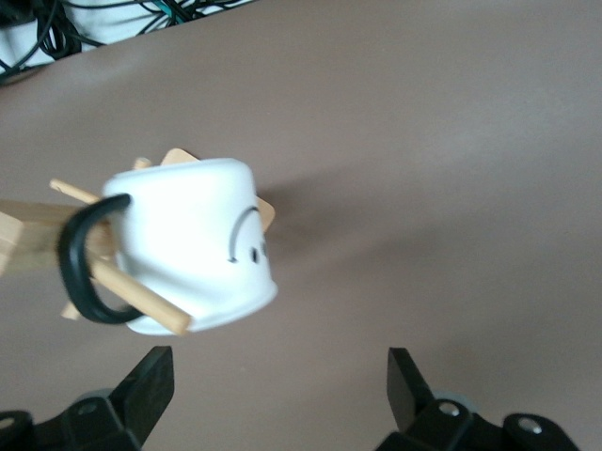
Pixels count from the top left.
[INFO] more distant: the peg at <141, 299> or the cup at <192, 244>: The cup
[INFO] more distant: point <221, 400> or point <24, 430>: Point <221, 400>
[INFO] more distant: point <338, 99> or point <427, 391>: Point <338, 99>
[INFO] depth of point <295, 438>: 49.3 centimeters
